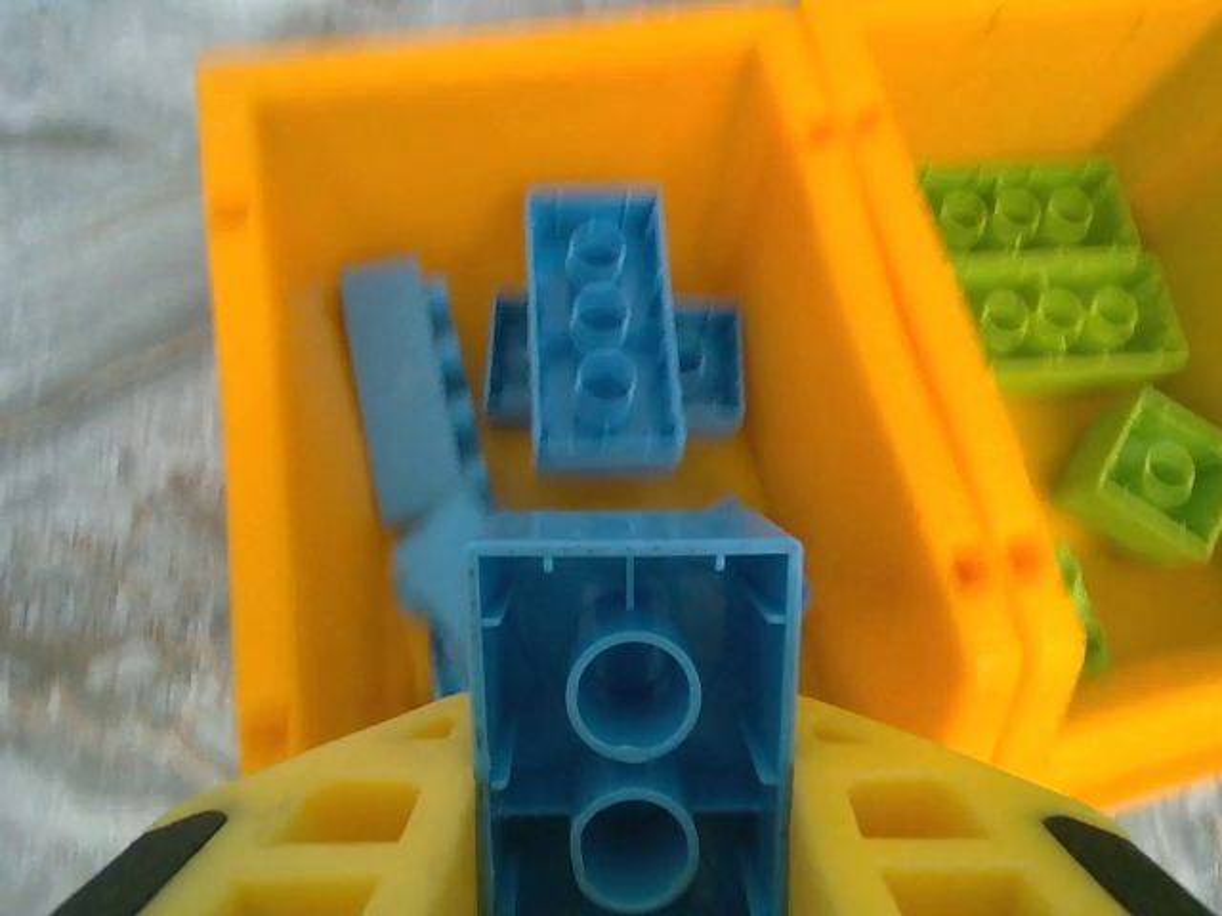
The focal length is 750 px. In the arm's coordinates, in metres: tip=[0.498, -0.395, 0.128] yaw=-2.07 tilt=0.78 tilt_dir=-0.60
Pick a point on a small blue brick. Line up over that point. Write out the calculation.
Small blue brick: at (417, 409)
Going straight down, the gripper lands at: (630, 740)
Offset right in the image ≈ -0.042 m
Offset up in the image ≈ 0.068 m
Image right, in the arm's axes = (cos(yaw), sin(yaw)) = (cos(-2.07), sin(-2.07)) = (-0.479, -0.878)
Image up, in the arm's axes = (-sin(yaw), cos(yaw)) = (0.878, -0.479)
Move = offset right · image right + offset up · image up = -0.042 · (-0.479, -0.878) + 0.068 · (0.878, -0.479) = (0.080, 0.004) m
Goal = tip + move = (0.498, -0.395) + (0.080, 0.004) = (0.578, -0.391) m
Distance to move = √(0.080² + 0.004²) = 0.080 m
Lined up before moving (within 0.02 m)? 0.080 ≥ 0.02, so no
